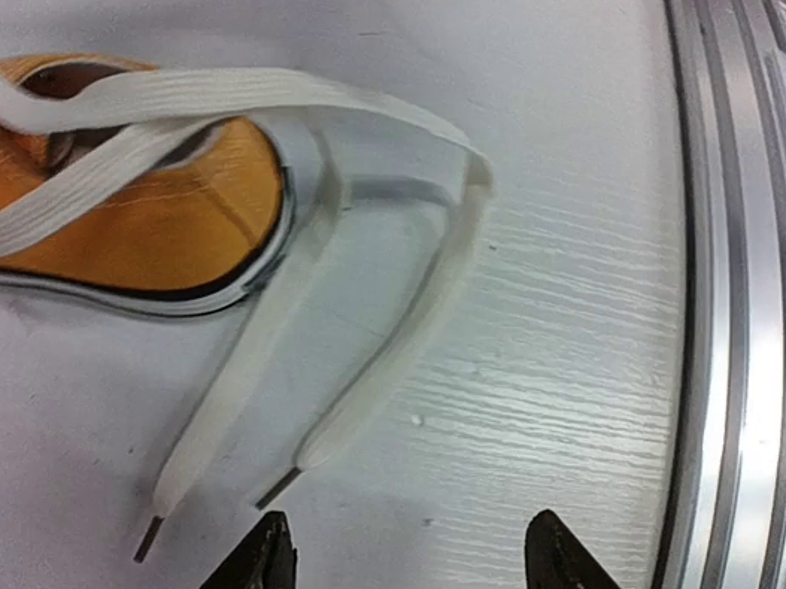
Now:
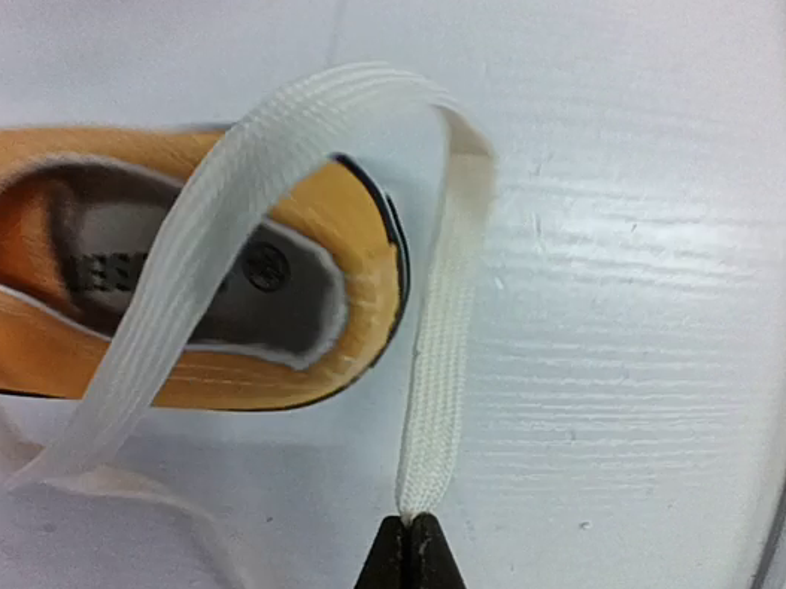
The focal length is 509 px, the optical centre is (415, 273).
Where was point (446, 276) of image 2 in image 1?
[327, 260]
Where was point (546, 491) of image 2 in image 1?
[391, 473]
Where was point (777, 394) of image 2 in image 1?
[643, 424]
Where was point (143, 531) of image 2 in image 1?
[19, 443]
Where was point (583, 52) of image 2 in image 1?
[467, 121]
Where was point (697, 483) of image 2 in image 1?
[555, 502]
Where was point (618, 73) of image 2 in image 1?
[493, 138]
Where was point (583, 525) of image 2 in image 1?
[429, 522]
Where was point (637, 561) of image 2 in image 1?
[490, 582]
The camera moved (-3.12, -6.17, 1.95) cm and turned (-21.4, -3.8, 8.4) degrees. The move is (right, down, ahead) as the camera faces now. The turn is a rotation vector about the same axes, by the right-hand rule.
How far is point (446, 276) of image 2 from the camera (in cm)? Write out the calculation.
Match in image 1: (327, 260)
Lens distortion: small
Without the rotation = (327, 260) rotated by (21.4, 3.8, -8.4) degrees = (340, 72)
Parallax in y = 72 - 276 = -204 px
Pixels from centre = 72 - 273 = -201 px
Depth = (focal length * move down - pixels from centre * move ahead) / parallax = (509 * (-6.17) - (-201) * 1.95) / (-204) = (-3140.53 - (-391.95)) / (-204) = -2748.58 / (-204) = 13.5 cm
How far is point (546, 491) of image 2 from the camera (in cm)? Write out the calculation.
Match in image 1: (391, 473)
Lens distortion: too large to triangulate
Estimated depth: about 13.9 cm
